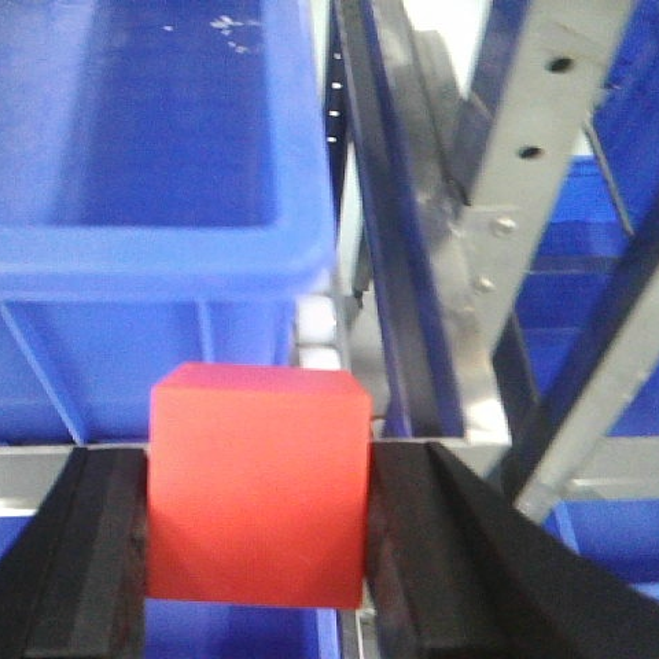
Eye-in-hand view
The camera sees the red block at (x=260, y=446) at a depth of 10.1 centimeters.
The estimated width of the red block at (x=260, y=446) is 3.3 centimeters.
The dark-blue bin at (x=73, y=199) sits 44.0 centimeters from the camera.
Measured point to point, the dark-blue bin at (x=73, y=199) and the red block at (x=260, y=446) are 37.2 centimeters apart.
